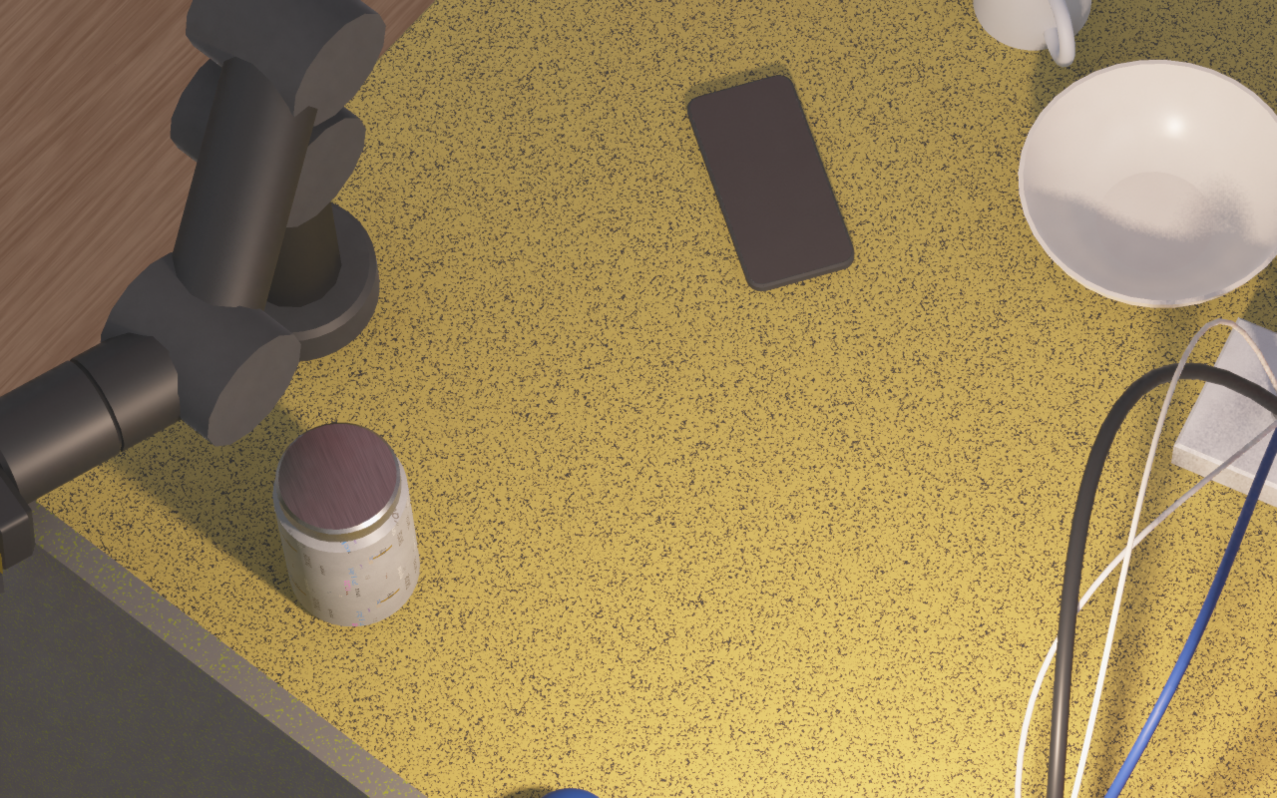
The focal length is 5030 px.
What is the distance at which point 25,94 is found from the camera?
4.226 m

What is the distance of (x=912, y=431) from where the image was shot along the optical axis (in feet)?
10.130

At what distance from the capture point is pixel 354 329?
3.116 metres

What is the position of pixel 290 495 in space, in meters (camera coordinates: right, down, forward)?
(-0.203, 0.056, 2.936)

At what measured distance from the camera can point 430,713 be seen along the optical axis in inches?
118.50

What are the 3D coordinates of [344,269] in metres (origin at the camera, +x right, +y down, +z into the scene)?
(-0.182, -0.080, 3.112)

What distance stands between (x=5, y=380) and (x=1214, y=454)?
1366mm

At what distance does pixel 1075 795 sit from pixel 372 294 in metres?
0.582

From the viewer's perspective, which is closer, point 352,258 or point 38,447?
point 38,447

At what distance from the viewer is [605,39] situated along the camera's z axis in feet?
10.581

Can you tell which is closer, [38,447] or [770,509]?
[38,447]

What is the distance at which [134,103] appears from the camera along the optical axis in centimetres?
421.9

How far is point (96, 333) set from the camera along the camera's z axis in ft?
13.511

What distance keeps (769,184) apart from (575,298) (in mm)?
144

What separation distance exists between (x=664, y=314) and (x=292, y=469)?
0.992 ft

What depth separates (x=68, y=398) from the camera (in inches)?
111.89
